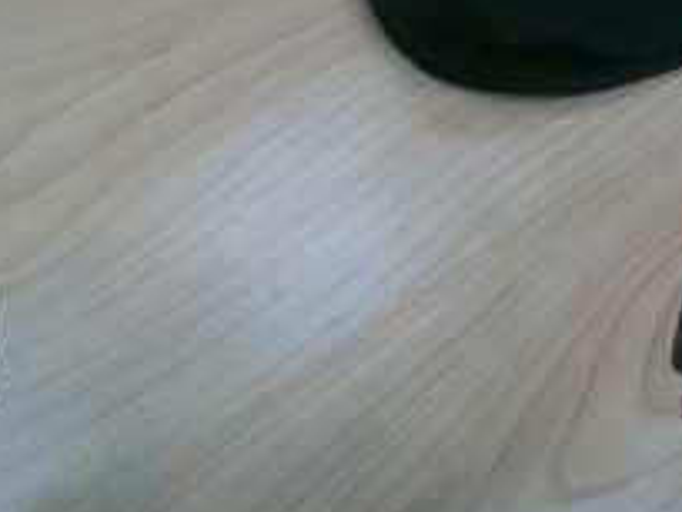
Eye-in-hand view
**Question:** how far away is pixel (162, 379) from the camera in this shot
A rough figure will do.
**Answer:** About 13 centimeters.

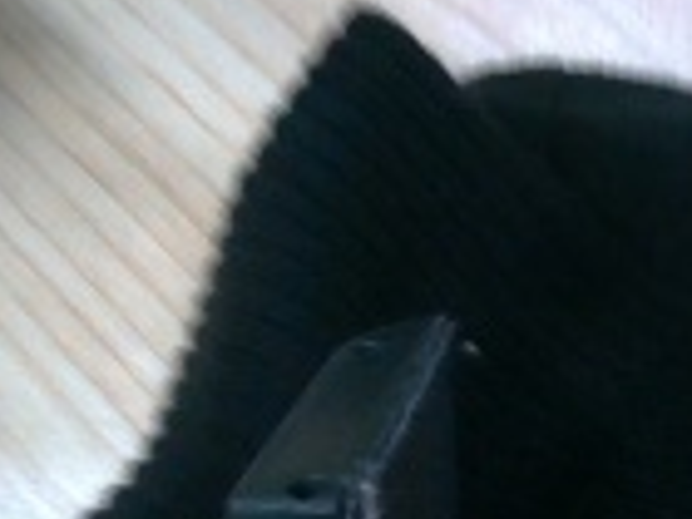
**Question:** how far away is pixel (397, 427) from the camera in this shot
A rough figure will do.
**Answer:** About 8 centimeters.

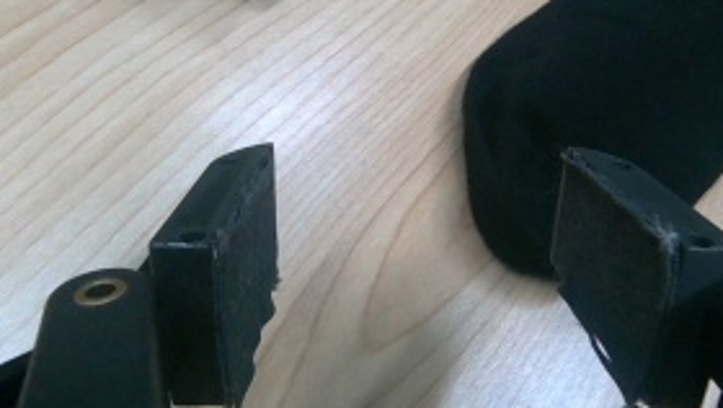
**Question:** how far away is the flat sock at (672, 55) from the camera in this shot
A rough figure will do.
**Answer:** About 18 centimeters.

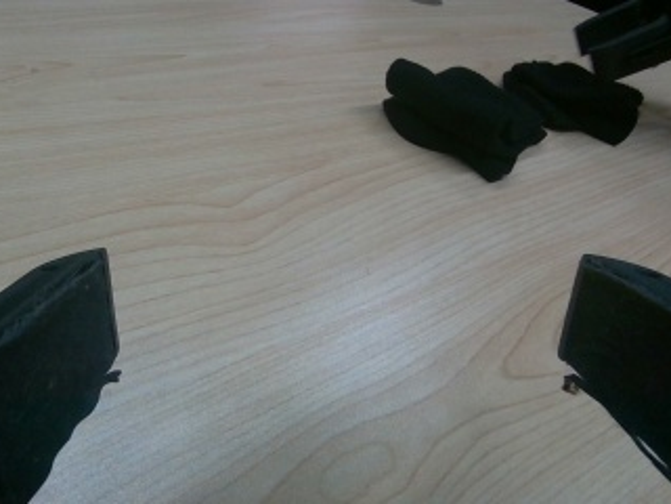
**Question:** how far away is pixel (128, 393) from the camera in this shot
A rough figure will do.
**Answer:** About 13 centimeters.

